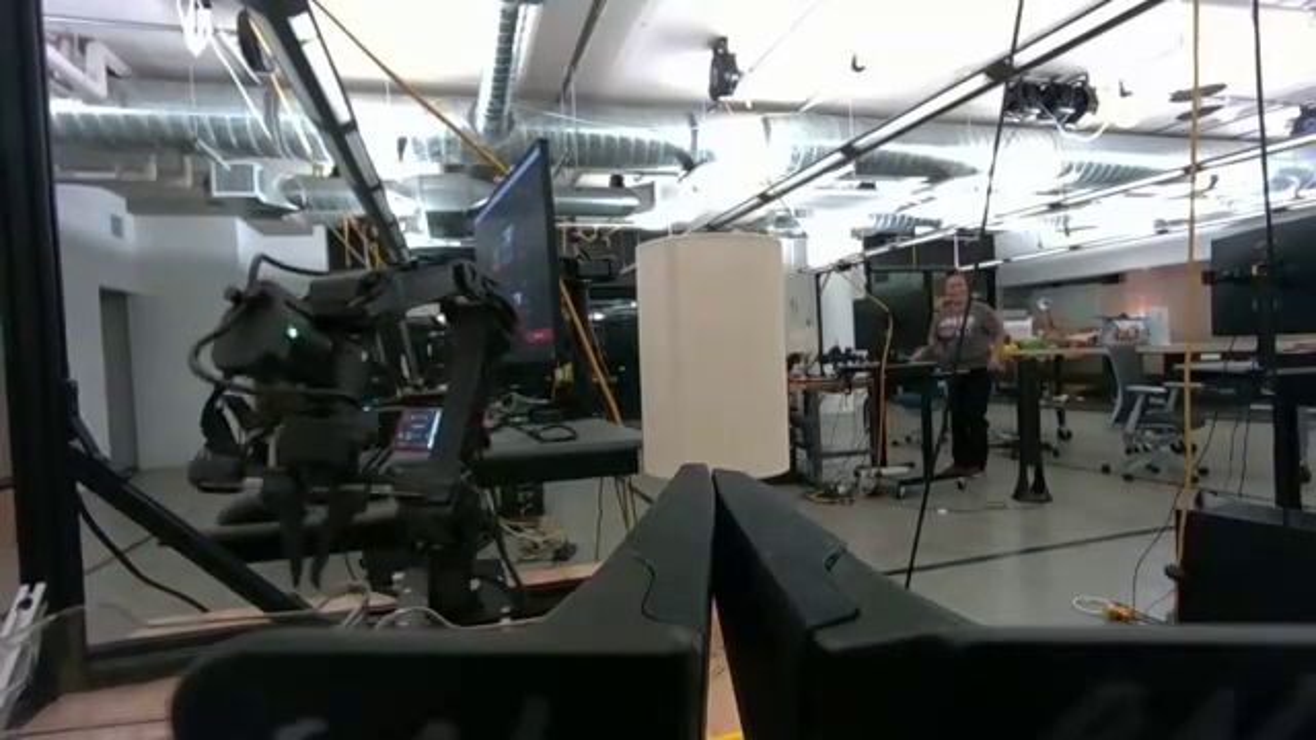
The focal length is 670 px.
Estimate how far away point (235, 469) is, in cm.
52.7
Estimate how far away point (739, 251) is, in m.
0.648
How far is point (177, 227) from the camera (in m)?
4.729
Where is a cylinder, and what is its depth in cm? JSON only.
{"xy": [710, 286], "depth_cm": 64.3}
